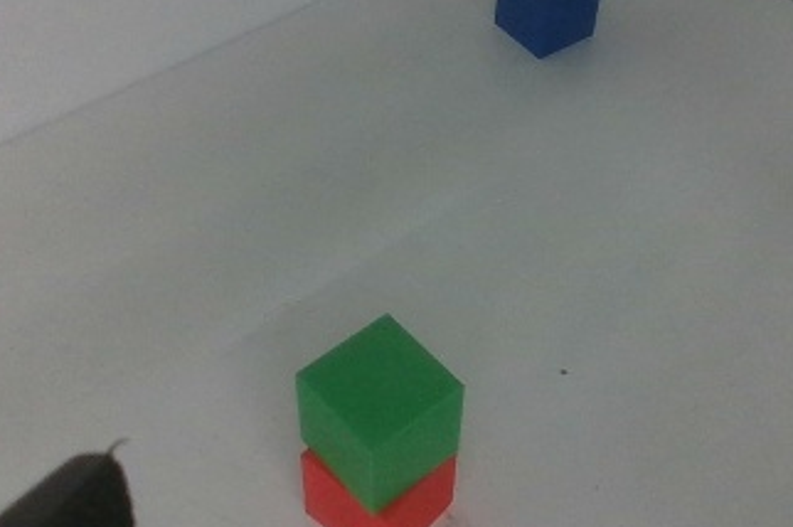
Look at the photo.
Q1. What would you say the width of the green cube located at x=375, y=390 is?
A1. The real width of the green cube located at x=375, y=390 is roughly 6.5 cm.

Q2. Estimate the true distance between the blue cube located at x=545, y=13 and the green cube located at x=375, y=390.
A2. Taking depth into account, the blue cube located at x=545, y=13 and the green cube located at x=375, y=390 are 36.6 cm apart.

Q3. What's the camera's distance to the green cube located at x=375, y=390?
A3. Relative to the camera, the green cube located at x=375, y=390 sits at a depth of 45.2 cm.

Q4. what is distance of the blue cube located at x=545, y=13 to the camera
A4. The distance between the lens and the blue cube located at x=545, y=13 is 73.5 cm.

